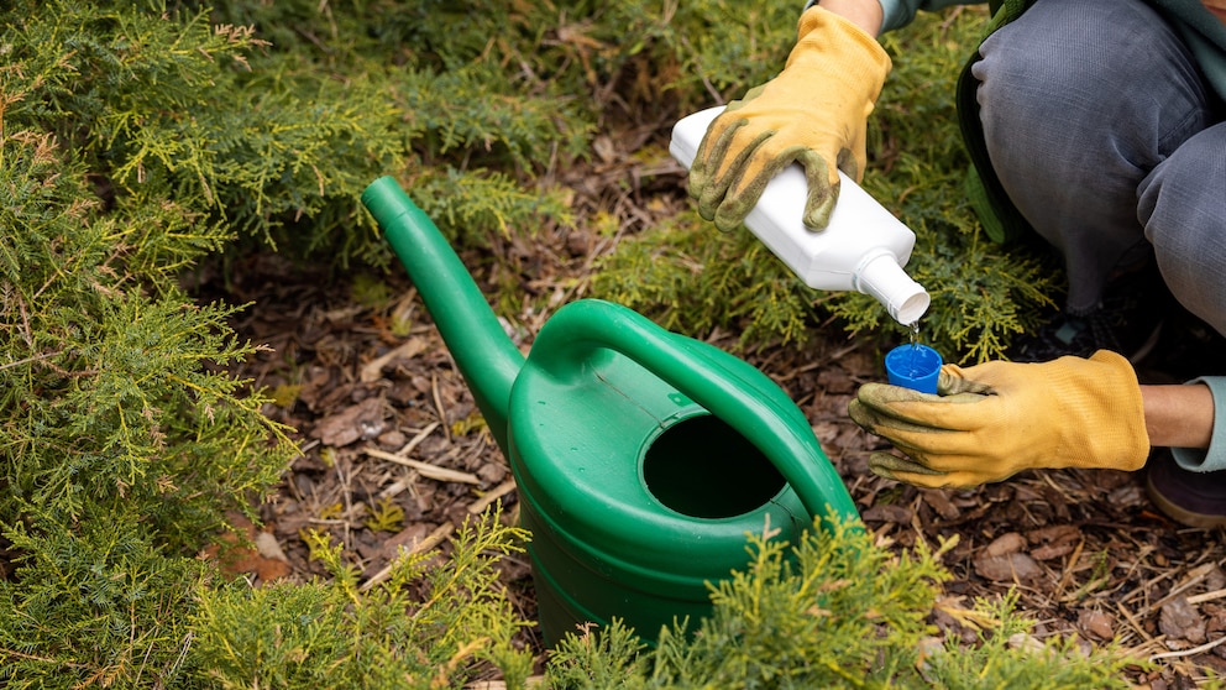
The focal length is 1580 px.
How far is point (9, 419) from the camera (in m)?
1.22
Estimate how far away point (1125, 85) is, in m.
1.29
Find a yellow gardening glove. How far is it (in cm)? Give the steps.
Location: (1009, 422)
Endpoints: (855, 422), (1142, 409)
Span in pixels = √((1142 - 855)² + (422 - 409)²) = 287 px
True span ≈ 22.0 cm
Depth = focal length · true span / span in pixels = 1580 · 22.0 / 287 = 121.1 cm
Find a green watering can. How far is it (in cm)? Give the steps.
Location: (622, 444)
Endpoints: (362, 199), (748, 555)
Span in pixels = √((748 - 362)² + (555 - 199)²) = 525 px
True span ≈ 39.3 cm
Depth = focal length · true span / span in pixels = 1580 · 39.3 / 525 = 118.3 cm
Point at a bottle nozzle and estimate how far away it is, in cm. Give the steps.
Location: (892, 287)
Endpoints: (864, 261), (922, 314)
Span in pixels = √((922 - 864)² + (314 - 261)²) = 79 px
True span ≈ 5.8 cm
Depth = focal length · true span / span in pixels = 1580 · 5.8 / 79 = 116.0 cm
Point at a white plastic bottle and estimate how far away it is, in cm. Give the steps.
Location: (832, 247)
Endpoints: (674, 129), (928, 302)
Span in pixels = √((928 - 674)² + (302 - 129)²) = 307 px
True span ≈ 23.3 cm
Depth = focal length · true span / span in pixels = 1580 · 23.3 / 307 = 119.9 cm
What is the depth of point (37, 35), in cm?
135.5
